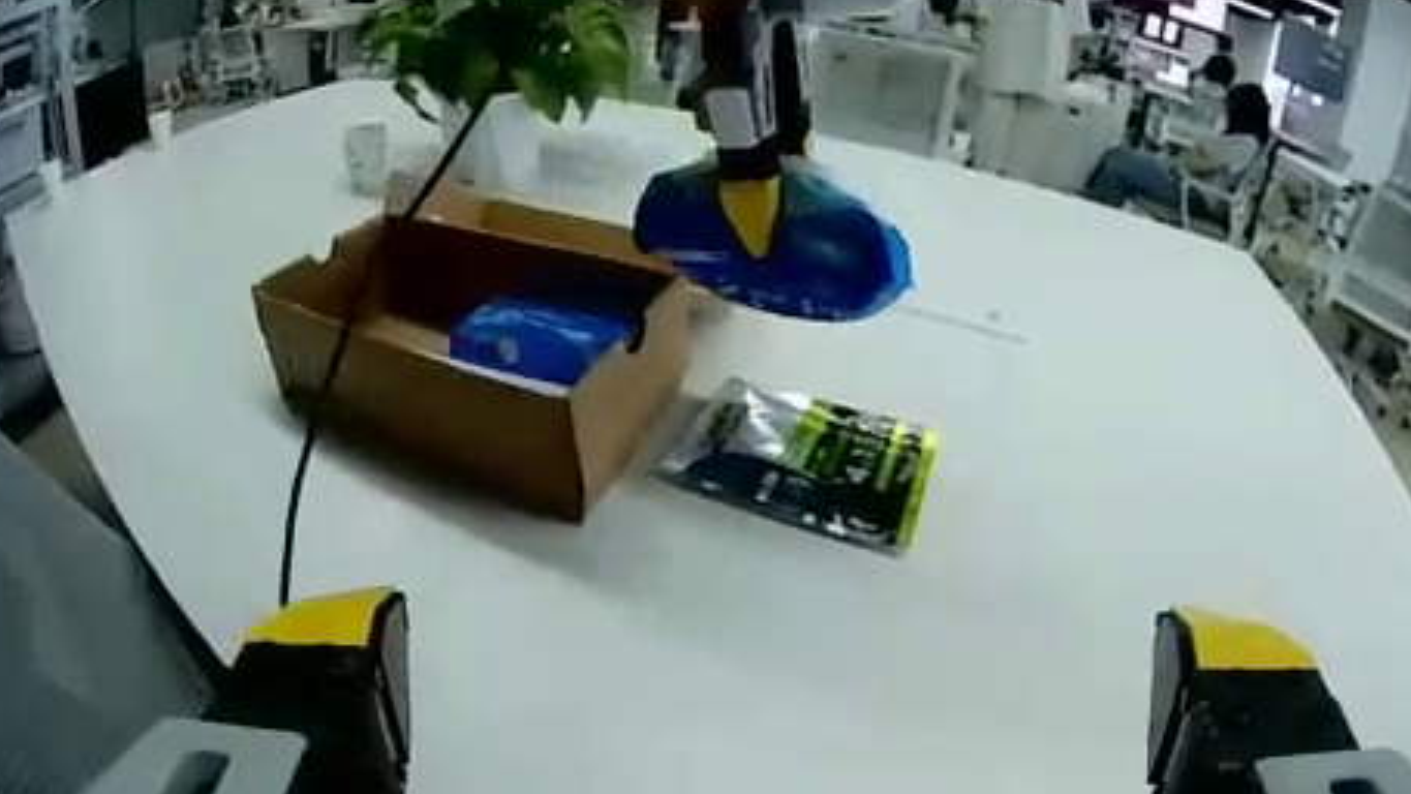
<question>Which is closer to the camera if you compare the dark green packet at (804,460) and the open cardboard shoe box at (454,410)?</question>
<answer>The open cardboard shoe box</answer>
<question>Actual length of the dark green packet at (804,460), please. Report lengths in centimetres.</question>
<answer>16.0 centimetres</answer>
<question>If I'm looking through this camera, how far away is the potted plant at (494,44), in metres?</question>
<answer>0.685 metres</answer>
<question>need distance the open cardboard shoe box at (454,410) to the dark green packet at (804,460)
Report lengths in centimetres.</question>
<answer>21.7 centimetres</answer>
